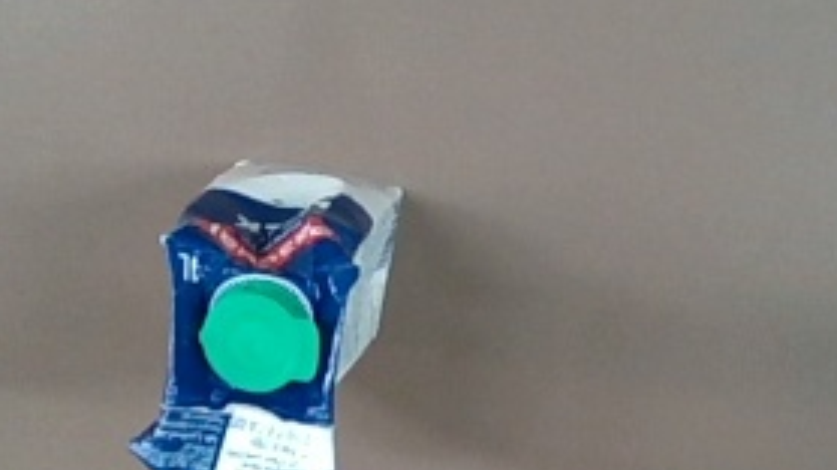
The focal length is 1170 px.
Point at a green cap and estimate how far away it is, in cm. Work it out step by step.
Location: (257, 335)
Endpoints: (243, 279), (275, 389)
Span in pixels = √((275 - 243)² + (389 - 279)²) = 115 px
Actual span ≈ 3.2 cm
Distance = focal length × actual span / span in pixels = 1170 × 3.2 / 115 = 32.6 cm
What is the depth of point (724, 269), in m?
0.512
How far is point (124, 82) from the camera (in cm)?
51.1
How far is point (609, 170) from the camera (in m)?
0.506
